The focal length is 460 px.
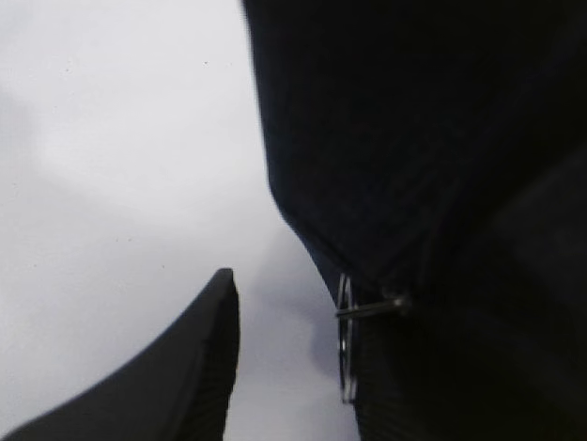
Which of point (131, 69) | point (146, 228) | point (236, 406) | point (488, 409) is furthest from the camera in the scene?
point (131, 69)

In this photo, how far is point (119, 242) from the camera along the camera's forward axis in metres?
0.198

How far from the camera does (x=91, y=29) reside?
288mm

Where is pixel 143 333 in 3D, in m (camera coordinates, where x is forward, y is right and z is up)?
(0.175, -0.056, -0.042)

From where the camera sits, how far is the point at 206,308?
0.095 m

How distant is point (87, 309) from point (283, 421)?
0.089 m

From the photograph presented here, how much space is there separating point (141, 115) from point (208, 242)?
0.091m

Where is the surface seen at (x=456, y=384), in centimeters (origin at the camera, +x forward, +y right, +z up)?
(7.1, 2.5, -2.5)

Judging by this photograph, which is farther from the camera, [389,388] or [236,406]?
[236,406]

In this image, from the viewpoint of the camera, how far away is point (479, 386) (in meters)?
0.070

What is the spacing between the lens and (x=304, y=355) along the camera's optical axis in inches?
6.28

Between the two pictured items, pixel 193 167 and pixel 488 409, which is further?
pixel 193 167

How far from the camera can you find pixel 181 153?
0.717ft

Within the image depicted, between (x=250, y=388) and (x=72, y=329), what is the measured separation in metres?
0.076

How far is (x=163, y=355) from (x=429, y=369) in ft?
0.144

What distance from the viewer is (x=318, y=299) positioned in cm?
16.9

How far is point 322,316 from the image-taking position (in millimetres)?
165

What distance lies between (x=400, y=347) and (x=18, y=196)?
0.209 meters

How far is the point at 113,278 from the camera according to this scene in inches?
7.45

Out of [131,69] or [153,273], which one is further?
[131,69]

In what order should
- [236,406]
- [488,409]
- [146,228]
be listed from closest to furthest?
1. [488,409]
2. [236,406]
3. [146,228]

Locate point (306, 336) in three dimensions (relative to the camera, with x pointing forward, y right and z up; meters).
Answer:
(0.162, 0.005, -0.040)

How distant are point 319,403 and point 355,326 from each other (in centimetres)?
5.9
